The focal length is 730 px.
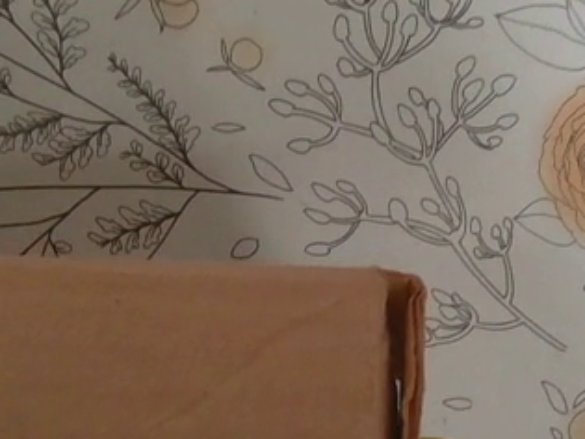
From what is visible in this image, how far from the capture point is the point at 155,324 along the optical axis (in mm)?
84

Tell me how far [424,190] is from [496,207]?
1.8 centimetres

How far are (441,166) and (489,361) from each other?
4.8 centimetres

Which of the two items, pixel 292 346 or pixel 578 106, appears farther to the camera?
pixel 578 106

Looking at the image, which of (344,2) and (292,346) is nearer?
(292,346)

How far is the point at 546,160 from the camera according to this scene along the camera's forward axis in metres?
0.164

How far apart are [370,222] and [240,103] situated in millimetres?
39

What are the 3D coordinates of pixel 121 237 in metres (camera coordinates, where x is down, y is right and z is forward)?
(0.004, -0.036, 0.160)

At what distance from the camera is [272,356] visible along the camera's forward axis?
0.080 m

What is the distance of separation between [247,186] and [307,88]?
0.025 metres

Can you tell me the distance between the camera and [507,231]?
0.165 metres

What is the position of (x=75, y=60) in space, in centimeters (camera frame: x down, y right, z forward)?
(-3.3, -4.4, 15.5)

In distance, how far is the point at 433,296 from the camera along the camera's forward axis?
0.541 ft

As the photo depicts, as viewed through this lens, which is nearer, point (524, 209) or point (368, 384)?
point (368, 384)

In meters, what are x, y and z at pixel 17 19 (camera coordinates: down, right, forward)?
(-0.041, -0.055, 0.153)

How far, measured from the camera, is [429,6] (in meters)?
0.158

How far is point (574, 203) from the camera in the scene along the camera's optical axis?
0.542ft

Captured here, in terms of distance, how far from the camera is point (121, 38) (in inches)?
6.11

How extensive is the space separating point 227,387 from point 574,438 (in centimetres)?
12.6

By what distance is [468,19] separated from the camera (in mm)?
159
